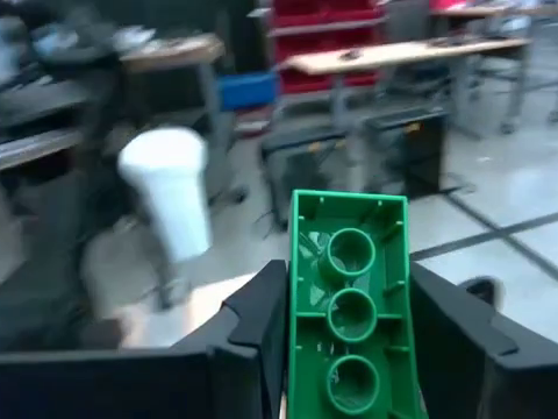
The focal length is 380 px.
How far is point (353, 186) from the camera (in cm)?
256.7
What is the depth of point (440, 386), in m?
0.078
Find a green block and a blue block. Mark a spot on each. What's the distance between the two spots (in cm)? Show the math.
Green block: at (352, 350), depth ≈ 9.6 cm
Blue block: at (249, 91), depth ≈ 345.2 cm
Offset across the image ≈ 131.2 cm
Depth offset = 345.2 - 9.6 = 335.6 cm
Distance = √(offset across the image² + depth offset²) = √(131.2² + 335.6²) = 360.3 cm
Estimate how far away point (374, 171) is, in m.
2.406
